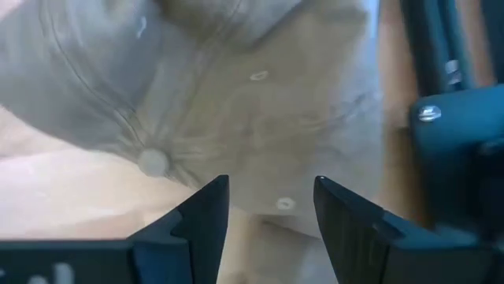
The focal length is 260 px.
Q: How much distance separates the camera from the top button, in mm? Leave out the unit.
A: 136
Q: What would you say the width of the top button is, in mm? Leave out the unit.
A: 16
